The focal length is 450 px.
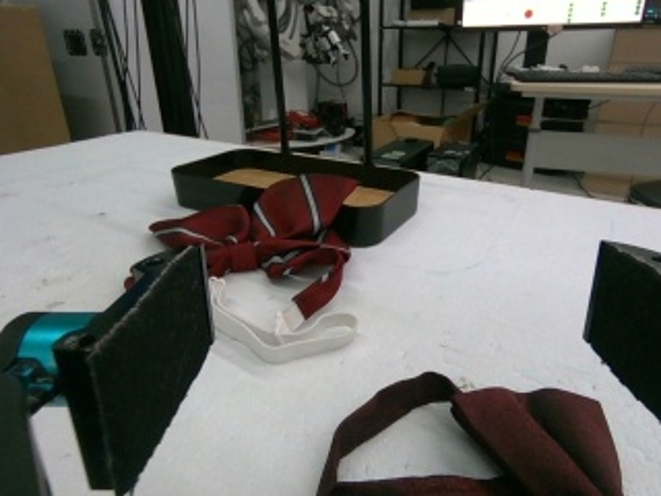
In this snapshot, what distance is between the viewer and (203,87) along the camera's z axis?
2.379 metres

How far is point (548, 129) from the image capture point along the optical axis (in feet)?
8.158

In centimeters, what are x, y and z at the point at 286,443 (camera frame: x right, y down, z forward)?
(-1.6, 7.0, 16.2)

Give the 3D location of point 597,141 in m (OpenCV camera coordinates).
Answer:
(1.023, -0.407, 1.661)

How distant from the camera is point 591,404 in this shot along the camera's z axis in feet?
0.513

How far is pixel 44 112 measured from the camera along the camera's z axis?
5.899 ft

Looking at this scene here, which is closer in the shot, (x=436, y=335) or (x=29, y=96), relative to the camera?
(x=436, y=335)

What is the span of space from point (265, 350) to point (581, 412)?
0.126 meters

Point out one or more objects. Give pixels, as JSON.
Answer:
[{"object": "plain bow tie", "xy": [517, 435]}]

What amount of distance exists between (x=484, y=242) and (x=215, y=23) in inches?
96.81

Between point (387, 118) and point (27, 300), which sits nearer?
point (27, 300)

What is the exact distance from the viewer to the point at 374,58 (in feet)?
10.567

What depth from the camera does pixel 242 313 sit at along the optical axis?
240 mm

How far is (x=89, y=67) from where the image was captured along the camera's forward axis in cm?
208.1

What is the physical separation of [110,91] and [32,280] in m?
2.064

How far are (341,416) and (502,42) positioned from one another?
3.288 meters

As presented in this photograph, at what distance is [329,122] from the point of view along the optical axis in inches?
125.59

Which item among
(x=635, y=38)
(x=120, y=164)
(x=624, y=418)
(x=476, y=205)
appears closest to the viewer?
(x=624, y=418)
